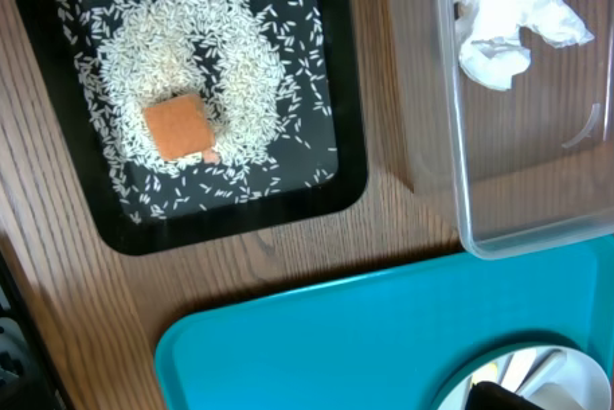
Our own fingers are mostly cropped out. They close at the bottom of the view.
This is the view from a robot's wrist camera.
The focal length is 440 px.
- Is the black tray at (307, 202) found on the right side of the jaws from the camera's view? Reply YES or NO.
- YES
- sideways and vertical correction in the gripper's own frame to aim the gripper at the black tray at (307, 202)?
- Right by 3.6 centimeters, down by 4.6 centimeters
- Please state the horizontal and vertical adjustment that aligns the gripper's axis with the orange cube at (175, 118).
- Left by 5.4 centimeters, up by 2.0 centimeters
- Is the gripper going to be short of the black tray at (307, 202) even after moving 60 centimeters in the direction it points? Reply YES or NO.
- NO
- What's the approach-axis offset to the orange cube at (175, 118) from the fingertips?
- 21.8 centimeters
